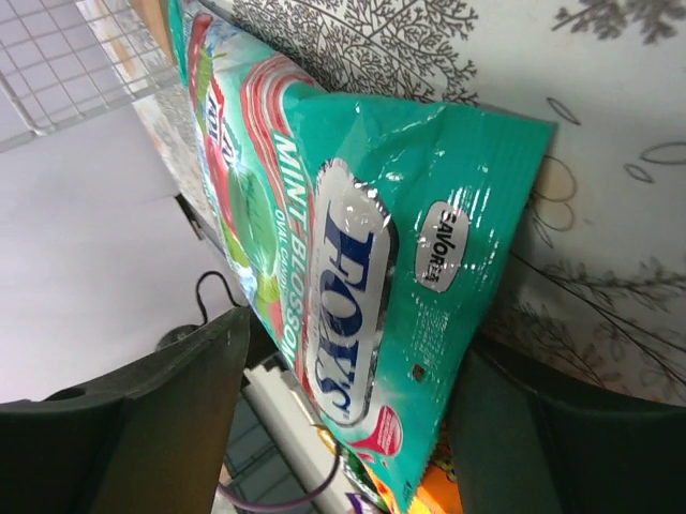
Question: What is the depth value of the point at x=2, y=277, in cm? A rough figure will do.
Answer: 57 centimetres

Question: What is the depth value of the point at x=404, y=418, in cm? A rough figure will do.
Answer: 13 centimetres

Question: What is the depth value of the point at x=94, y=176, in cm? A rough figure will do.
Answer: 58 centimetres

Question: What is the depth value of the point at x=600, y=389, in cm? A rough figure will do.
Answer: 8 centimetres

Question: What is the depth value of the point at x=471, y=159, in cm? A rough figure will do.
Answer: 8 centimetres

